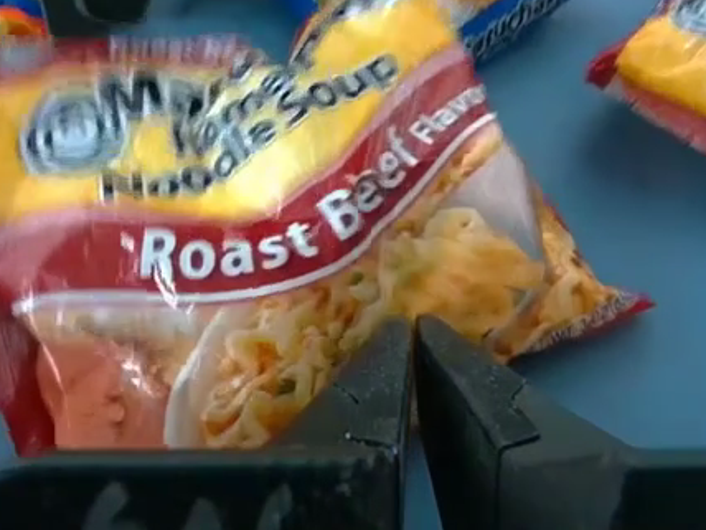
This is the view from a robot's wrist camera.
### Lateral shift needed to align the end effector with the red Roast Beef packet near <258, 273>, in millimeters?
Looks like 29mm to the left.

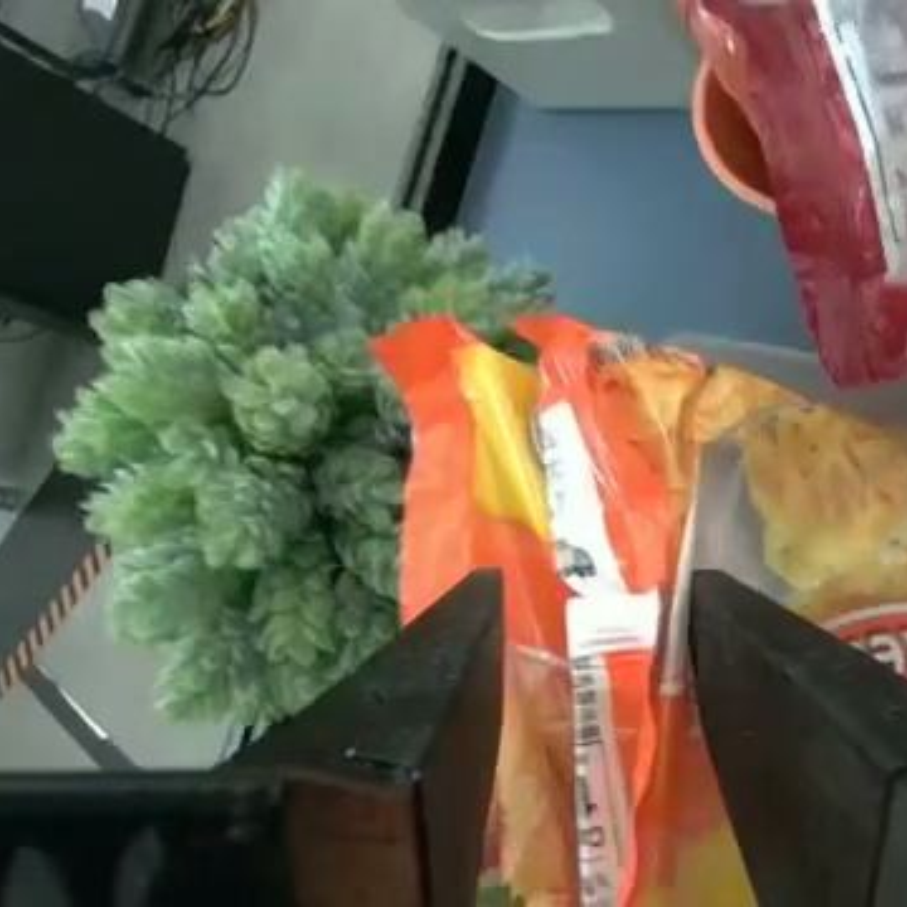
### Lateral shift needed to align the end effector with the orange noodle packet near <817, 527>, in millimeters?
Looks like 35mm to the right.

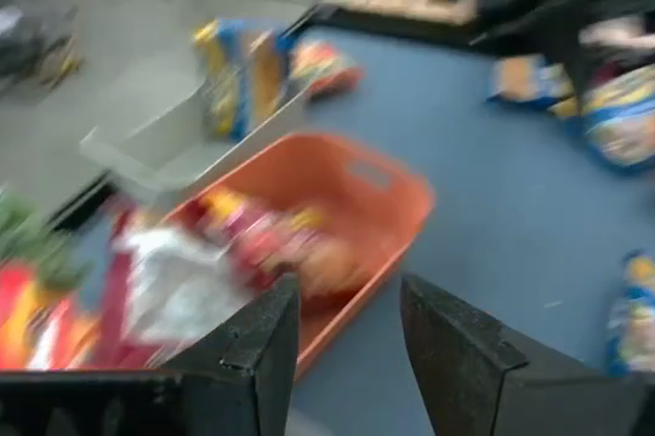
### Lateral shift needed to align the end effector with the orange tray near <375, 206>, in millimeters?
Looks like 42mm to the right.

